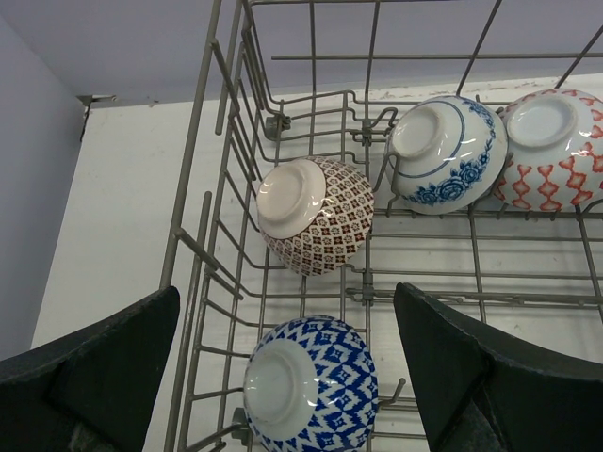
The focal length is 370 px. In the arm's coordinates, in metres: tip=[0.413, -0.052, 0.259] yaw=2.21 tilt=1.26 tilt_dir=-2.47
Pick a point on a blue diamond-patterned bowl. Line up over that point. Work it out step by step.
Blue diamond-patterned bowl: at (311, 377)
Spot straight below the gripper: (308, 332)
Offset right in the image ~ 0.002 m
Offset up in the image ~ -0.030 m
Image right, in the arm's axes = (cos(yaw), sin(yaw)) = (cos(2.21), sin(2.21)) = (-0.597, 0.803)
Image up, in the arm's axes = (-sin(yaw), cos(yaw)) = (-0.803, -0.597)
Move = offset right * image right + offset up * image up = 0.002 * (-0.597, 0.803) + (-0.030) * (-0.803, -0.597) = (0.023, 0.020) m
Goal = tip + move = (0.413, -0.052) + (0.023, 0.020) = (0.436, -0.032) m
Length of the move = sqrt(0.023**2 + 0.020**2) = 0.030 m
Lined up before moving (within 0.02 m)? 0.030 >= 0.02, so no
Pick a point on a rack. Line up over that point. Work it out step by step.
Rack: at (335, 120)
Spot straight below the gripper: (308, 332)
Offset right in the image ~ 0.027 m
Offset up in the image ~ 0.261 m
Image right, in the arm's axes = (cos(yaw), sin(yaw)) = (cos(2.21), sin(2.21)) = (-0.597, 0.803)
Image up, in the arm's axes = (-sin(yaw), cos(yaw)) = (-0.803, -0.597)
Move = offset right * image right + offset up * image up = 0.027 * (-0.597, 0.803) + 0.261 * (-0.803, -0.597) = (-0.226, -0.134) m
Goal = tip + move = (0.413, -0.052) + (-0.226, -0.134) = (0.187, -0.186) m
Length of the move = sqrt((-0.226)**2 + (-0.134)**2) = 0.263 m
Lined up before moving (within 0.02 m)? 0.263 >= 0.02, so no
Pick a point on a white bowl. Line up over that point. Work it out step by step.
White bowl: at (558, 145)
Spot straight below the gripper: (308, 332)
Offset right in the image ~ 0.191 m
Offset up in the image ~ 0.131 m
Image right, in the arm's axes = (cos(yaw), sin(yaw)) = (cos(2.21), sin(2.21)) = (-0.597, 0.803)
Image up, in the arm's axes = (-sin(yaw), cos(yaw)) = (-0.803, -0.597)
Move = offset right * image right + offset up * image up = 0.191 * (-0.597, 0.803) + 0.131 * (-0.803, -0.597) = (-0.219, 0.075) m
Goal = tip + move = (0.413, -0.052) + (-0.219, 0.075) = (0.194, 0.023) m
Length of the move = sqrt((-0.219)**2 + 0.075**2) = 0.231 m
Lined up before moving (within 0.02 m)? 0.231 >= 0.02, so no
